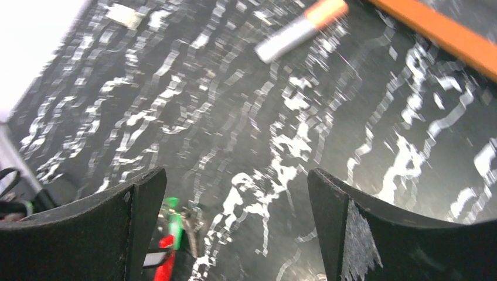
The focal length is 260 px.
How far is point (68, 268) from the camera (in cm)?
6.7
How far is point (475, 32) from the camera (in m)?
0.240
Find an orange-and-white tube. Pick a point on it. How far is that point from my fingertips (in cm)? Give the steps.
Where the fingertips would meet: pixel (235, 173), depth: about 14.9 cm
Orange-and-white tube: pixel (301, 30), depth: about 31.2 cm
Forward = object depth - fingertip depth = 31.2 - 14.9 = 16.3 cm
Right of the fingertips: about 7.3 cm
Down from the fingertips: about -15.7 cm
Straight-line distance = sqrt(forward^2 + right^2 + down^2) = sqrt(16.3^2 + 7.3^2 + (-15.7)^2) = 23.8 cm
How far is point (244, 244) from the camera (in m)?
0.272
